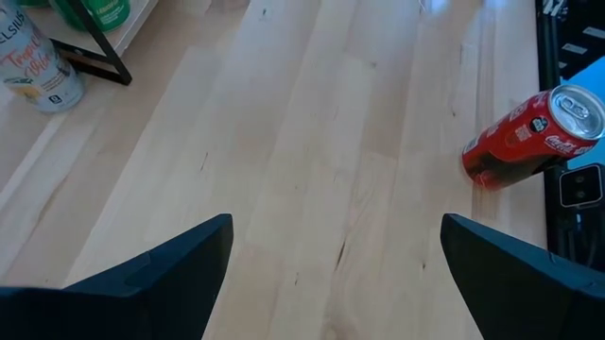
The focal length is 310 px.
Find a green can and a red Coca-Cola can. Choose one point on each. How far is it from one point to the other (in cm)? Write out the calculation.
Green can: pixel (104, 15), depth ≈ 28.8 cm
Red Coca-Cola can: pixel (551, 130), depth ≈ 25.5 cm
Difference in the image plane ≈ 41.5 cm
Depth difference = 28.8 − 25.5 = 3.3 cm
Straight-line distance = √(difference in the image plane² + depth difference²) = √(41.5² + 3.3²) = 41.6 cm
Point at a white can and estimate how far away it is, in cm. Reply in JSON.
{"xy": [39, 76], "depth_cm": 27.8}
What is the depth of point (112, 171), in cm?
31.0
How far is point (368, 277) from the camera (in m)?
0.306
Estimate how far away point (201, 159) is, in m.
0.327
